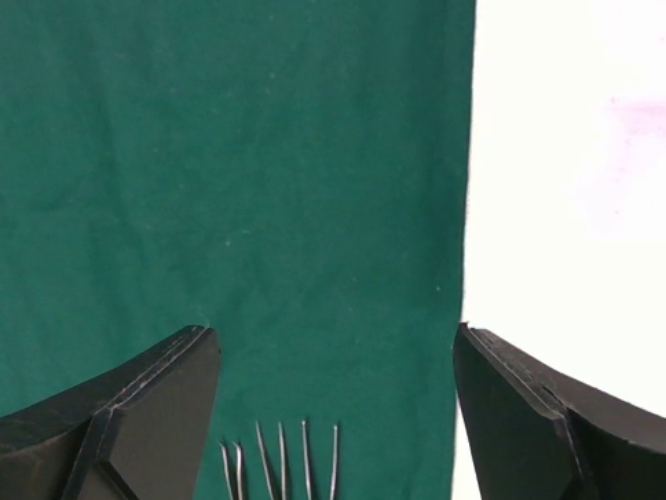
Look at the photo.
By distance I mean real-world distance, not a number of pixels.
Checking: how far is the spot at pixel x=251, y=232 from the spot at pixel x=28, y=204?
around 14.3 centimetres
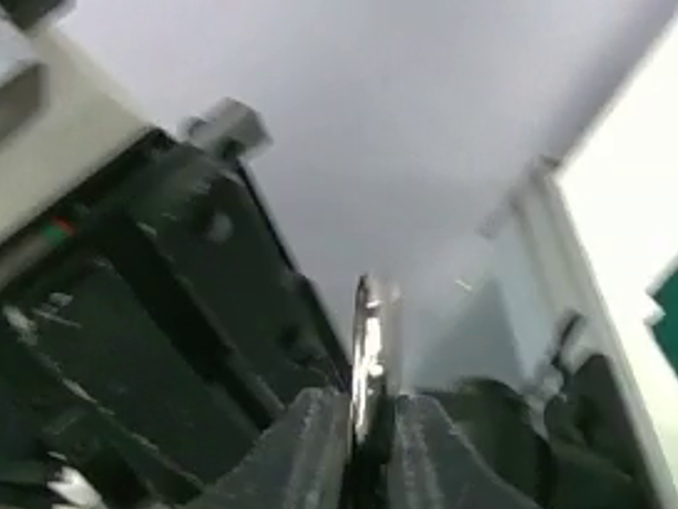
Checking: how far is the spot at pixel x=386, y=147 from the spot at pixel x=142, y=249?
around 57.7 centimetres
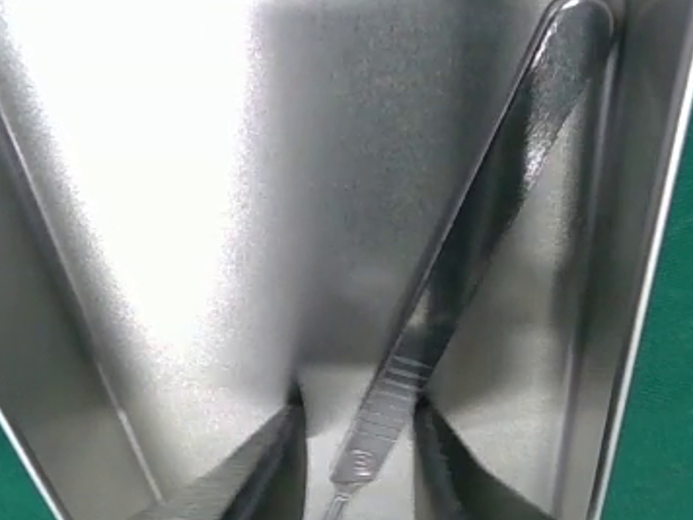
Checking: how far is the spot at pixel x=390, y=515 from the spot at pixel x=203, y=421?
around 4.7 centimetres
